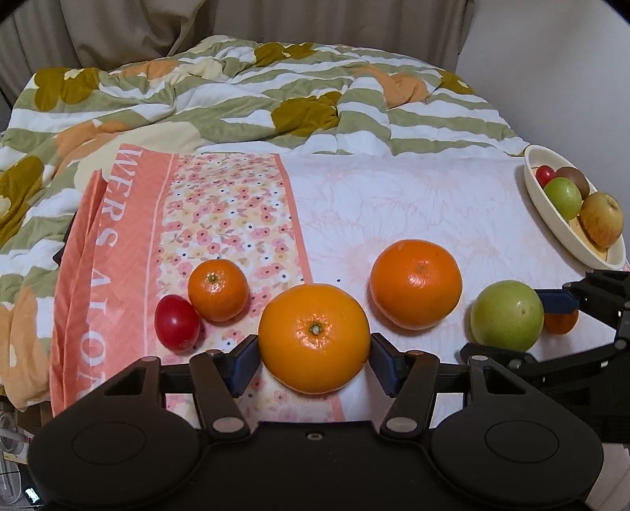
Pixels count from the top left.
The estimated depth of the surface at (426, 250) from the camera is 16.9 centimeters.
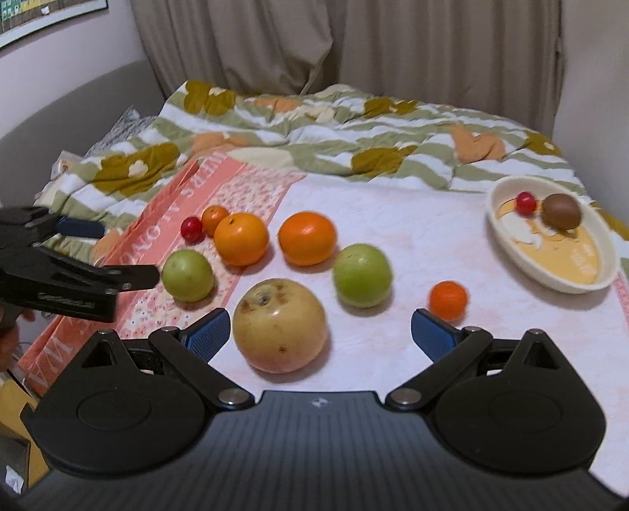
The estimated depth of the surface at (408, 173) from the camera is 65.2 centimeters.
